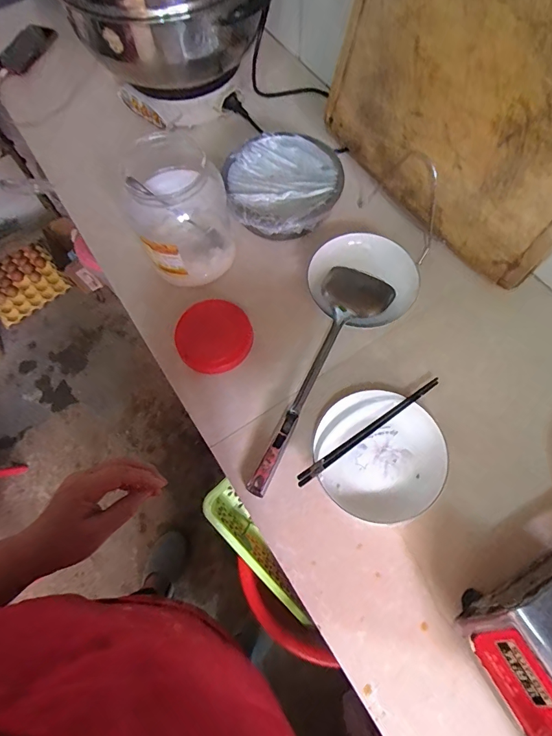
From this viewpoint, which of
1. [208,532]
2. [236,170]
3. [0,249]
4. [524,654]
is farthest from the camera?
[0,249]

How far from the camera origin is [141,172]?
2.125ft

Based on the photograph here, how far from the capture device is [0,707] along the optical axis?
193 millimetres

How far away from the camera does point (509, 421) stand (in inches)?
22.65

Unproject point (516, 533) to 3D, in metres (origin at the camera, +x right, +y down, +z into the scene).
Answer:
(0.301, 0.207, 0.504)

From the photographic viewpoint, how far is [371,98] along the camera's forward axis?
64.1 cm

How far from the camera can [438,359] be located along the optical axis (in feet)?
2.028

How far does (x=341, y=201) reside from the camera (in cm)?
71.7

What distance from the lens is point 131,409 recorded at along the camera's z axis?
145.7 cm

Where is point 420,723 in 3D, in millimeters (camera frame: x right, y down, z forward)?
(160, 395, 443)

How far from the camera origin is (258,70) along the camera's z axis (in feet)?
2.517

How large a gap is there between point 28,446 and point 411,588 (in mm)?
1482

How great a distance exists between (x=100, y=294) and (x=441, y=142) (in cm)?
142.0

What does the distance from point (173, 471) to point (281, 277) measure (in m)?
0.916

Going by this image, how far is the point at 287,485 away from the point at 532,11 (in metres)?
0.612

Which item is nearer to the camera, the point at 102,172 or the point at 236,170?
the point at 236,170

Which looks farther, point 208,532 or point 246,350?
point 208,532

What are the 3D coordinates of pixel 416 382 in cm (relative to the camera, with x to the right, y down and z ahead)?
(20.7, 2.2, 59.9)

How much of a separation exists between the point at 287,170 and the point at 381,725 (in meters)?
0.792

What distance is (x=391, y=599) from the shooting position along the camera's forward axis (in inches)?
19.34

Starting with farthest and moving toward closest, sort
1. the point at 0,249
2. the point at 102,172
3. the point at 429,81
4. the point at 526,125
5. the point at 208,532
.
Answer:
the point at 0,249
the point at 208,532
the point at 102,172
the point at 429,81
the point at 526,125

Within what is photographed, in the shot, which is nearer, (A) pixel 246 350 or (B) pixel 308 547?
(B) pixel 308 547

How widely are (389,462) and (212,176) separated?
459mm
